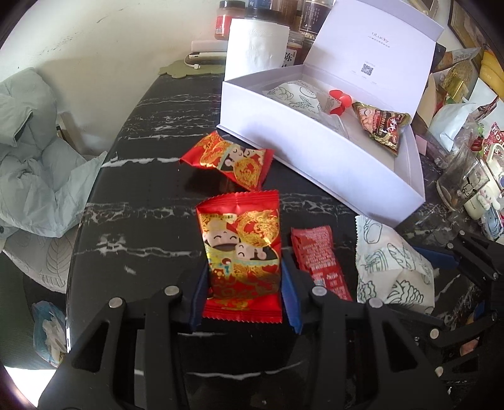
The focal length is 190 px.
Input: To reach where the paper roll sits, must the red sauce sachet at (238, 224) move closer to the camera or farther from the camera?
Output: farther
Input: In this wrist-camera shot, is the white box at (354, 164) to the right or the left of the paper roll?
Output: right
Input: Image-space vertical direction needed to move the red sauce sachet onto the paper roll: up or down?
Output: up
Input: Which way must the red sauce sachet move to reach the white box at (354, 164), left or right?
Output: right
